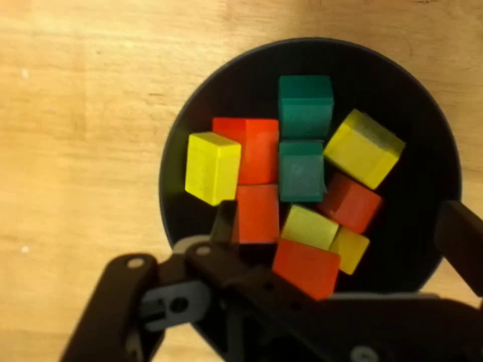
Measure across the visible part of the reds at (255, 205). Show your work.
Actual size ≈ 3.8 cm
Edge pixels: (255, 185), (255, 243)
Size in the image = 243 - 185 = 58 px
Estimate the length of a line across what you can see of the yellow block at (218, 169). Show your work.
Actual size ≈ 3.2 cm
Edge pixels: (186, 166), (238, 172)
Size in the image = √((238 - 186)² + (172 - 166)²) = 52 px
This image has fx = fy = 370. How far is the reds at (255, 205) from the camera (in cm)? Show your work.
Depth = focal length × actual size / size in the image = 370 × 3.8 / 58 = 24.2 cm
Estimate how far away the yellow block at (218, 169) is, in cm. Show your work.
Depth = focal length × actual size / size in the image = 370 × 3.2 / 52 = 22.8 cm
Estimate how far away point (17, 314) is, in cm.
29.0
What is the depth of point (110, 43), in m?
0.257
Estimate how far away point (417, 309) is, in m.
0.092
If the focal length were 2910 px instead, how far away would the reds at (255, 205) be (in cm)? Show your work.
Depth = focal length × actual size / size in the image = 2910 × 3.8 / 58 = 190.7 cm
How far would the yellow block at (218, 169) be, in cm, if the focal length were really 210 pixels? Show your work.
Depth = focal length × actual size / size in the image = 210 × 3.2 / 52 = 12.9 cm
